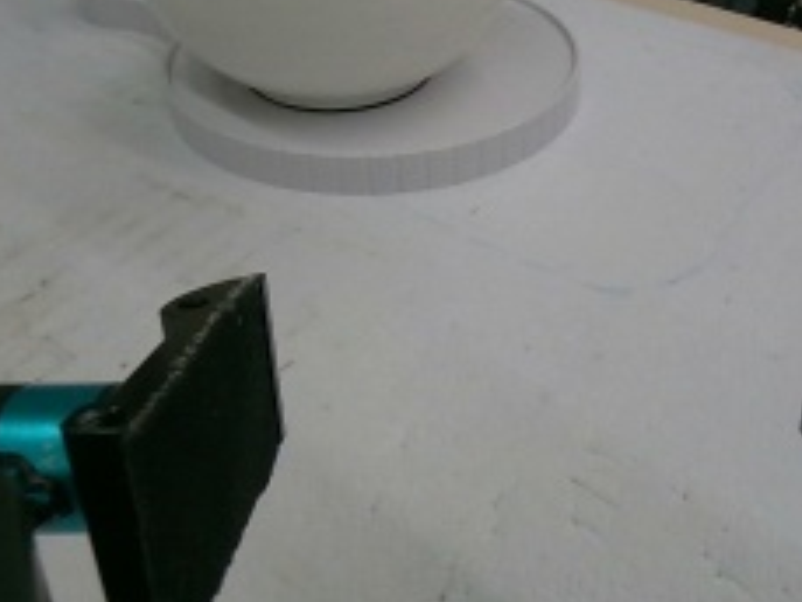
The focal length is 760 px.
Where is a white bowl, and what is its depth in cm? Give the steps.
Location: (330, 26)
Opposite edges: (166, 26), (485, 26)
Size in the image = 485 - 166 = 319 px
Physical size: about 10.5 cm
Depth = focal length * physical size / size in the image = 760 * 10.5 / 319 = 25.0 cm
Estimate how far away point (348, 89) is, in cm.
25.9
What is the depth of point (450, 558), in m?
0.17
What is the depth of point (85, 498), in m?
0.07
